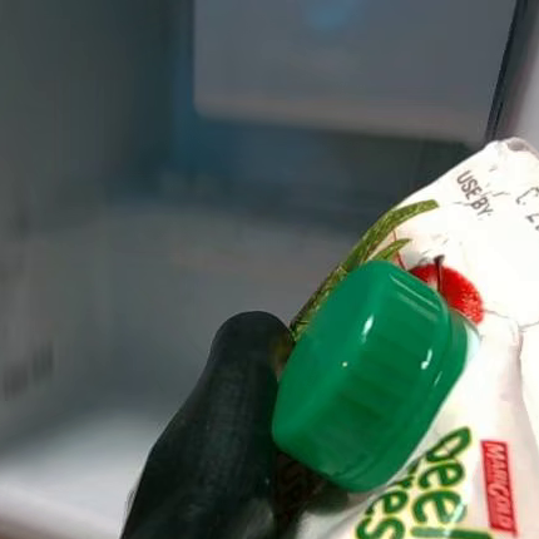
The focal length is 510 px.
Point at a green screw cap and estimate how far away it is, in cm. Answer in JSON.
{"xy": [370, 371], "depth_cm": 6.0}
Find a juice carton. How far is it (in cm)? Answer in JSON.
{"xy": [488, 414], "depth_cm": 6.1}
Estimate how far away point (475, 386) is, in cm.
6.4
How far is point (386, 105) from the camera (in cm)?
28.8
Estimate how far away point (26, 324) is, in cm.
43.4
